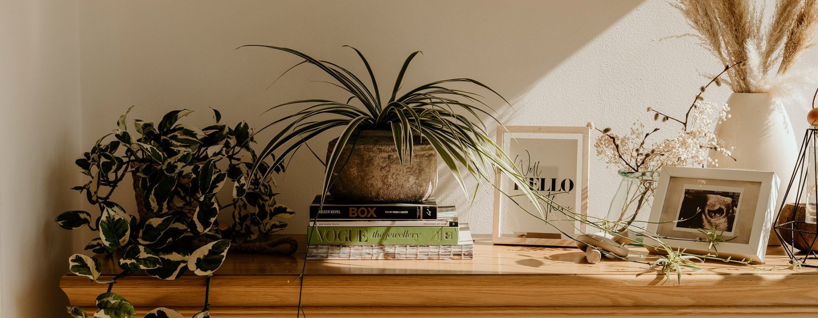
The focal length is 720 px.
1. Along whichever side is longest, how long is the ultrasound photo?
approximately 0.10 metres
2. Longest visible extent of the book with box title seen at column 371, row 210?
approximately 0.21 metres
3. Across, is the white ceramic vase seen at column 760, row 138 bigger than 0.4 metres? (Y/N)
N
4. who is bigger, the white ceramic vase seen at column 760, row 138 or the concrete planter?
the white ceramic vase
